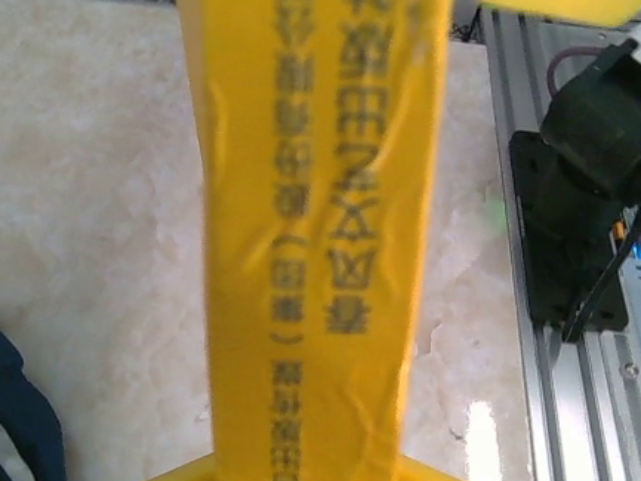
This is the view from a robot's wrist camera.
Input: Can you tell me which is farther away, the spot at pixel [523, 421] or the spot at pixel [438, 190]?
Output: spot at pixel [438, 190]
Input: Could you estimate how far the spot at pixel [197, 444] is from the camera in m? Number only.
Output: 0.358
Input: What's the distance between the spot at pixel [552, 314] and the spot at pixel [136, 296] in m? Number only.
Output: 0.306
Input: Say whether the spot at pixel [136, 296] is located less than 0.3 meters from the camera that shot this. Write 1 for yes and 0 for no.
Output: 0
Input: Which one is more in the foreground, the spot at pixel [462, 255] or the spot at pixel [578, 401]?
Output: spot at pixel [578, 401]
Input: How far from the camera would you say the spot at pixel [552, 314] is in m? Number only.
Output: 0.435
